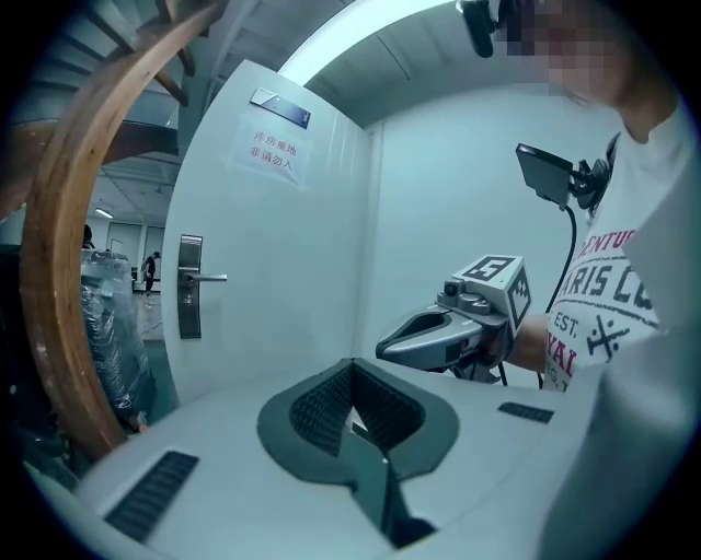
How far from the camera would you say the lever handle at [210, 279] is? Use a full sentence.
Measured from the camera, the lever handle at [210, 279] is 16.3in away.
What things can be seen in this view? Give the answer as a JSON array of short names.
["door", "paper sign", "door handle", "curved wooden beam", "plastic-wrapped item", "hand-held gripper", "marker cube", "person in printed shirt", "wall"]
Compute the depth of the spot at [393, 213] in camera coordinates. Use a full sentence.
Looking through the camera, the spot at [393, 213] is about 33.3in away.
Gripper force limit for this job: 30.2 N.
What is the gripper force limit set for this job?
30.2 N
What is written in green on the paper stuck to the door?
The writing is red, not green.
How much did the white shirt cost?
The photo can't show that.
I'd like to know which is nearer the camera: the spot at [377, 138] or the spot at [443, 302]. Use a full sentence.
Of the spot at [377, 138] and the spot at [443, 302], nearest the camera position is the spot at [443, 302].
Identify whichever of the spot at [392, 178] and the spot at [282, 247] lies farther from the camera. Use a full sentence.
From the camera's viewpoint, the farther of the spot at [392, 178] and the spot at [282, 247] is the spot at [392, 178].
